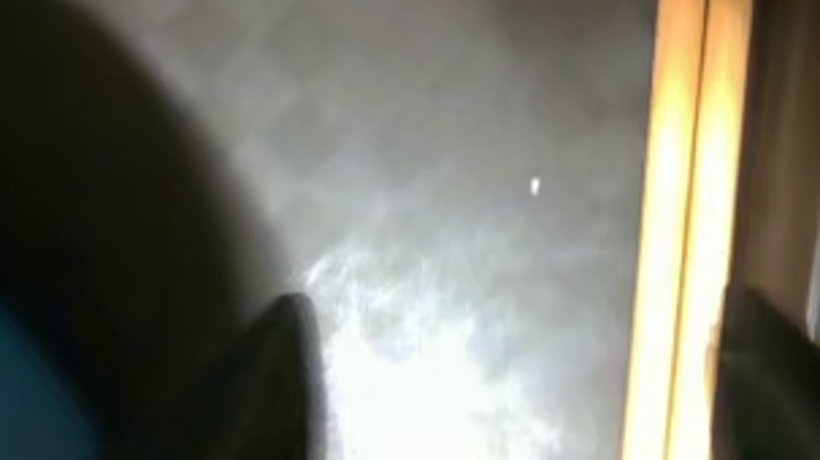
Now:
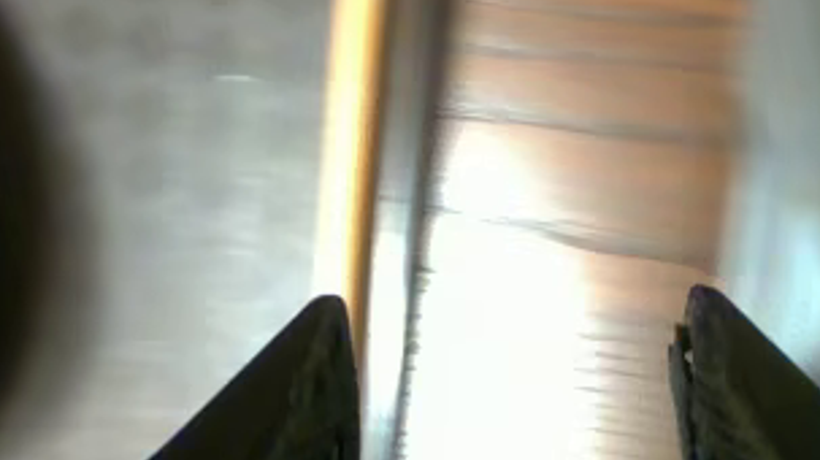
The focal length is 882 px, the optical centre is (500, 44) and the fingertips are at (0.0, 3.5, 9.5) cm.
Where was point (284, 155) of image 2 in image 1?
[580, 326]
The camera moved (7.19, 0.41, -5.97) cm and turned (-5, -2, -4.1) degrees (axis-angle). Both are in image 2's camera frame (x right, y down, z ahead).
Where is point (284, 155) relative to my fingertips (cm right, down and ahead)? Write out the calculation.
Match in image 1: (580, 326)
Lens distortion: small
Without the rotation = (580, 326) rotated by (5, 2, 4.1) degrees = (592, 250)
Shift in x = 592 - 284 = 308 px
Pixels from centre = 592 - 500 = 92 px
Depth = (focal length * move right - pixels from centre * move ahead) / shift = (882 * 7.19 - 92 * (-5.97)) / 308 = (6341.58 - (-549.24)) / 308 = 6890.82 / 308 = 22.4 cm
Right of the camera = (x - centre x) * depth / focal length = (284 - 500) * 22.4 / 882 = -5.5 cm
Down from the camera = (y - centre y) * depth / focal length = (155 - 44) * 22.4 / 882 = 2.8 cm
From the fingertips = (right, down, depth) - fingertips = (-5.5, 2.8, 22.4) - (0.0, 3.5, 9.5) = (-5.5, -0.7, 12.9) cm
Between the fingers? no
